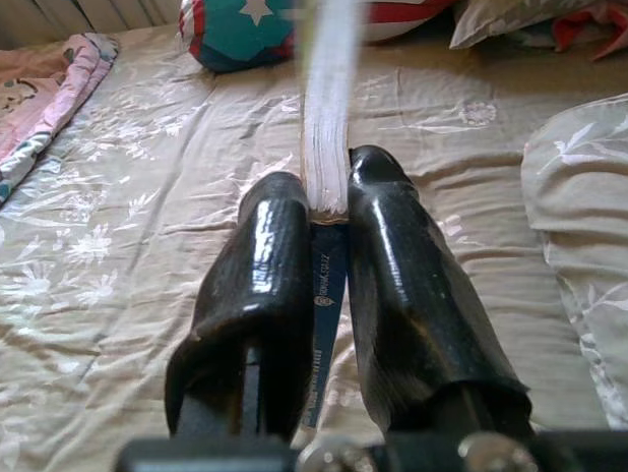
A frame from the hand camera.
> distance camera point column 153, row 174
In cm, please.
74.3 cm
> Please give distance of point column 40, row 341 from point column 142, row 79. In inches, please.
29.0 in
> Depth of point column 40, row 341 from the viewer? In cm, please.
52.8 cm
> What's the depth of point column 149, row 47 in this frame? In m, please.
1.163 m
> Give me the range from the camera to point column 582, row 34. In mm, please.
706 mm
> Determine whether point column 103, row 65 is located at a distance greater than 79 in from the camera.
No
